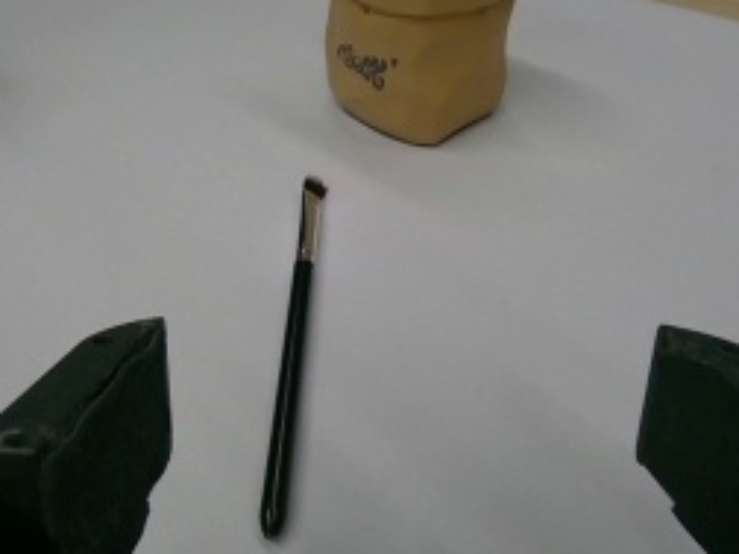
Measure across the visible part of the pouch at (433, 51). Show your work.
True span ≈ 7.8 cm
Opposite edges: (326, 51), (505, 51)
Apparent span = 505 - 326 = 179 px
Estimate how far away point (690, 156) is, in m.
0.26
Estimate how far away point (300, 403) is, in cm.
19.3
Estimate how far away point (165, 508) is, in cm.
17.4
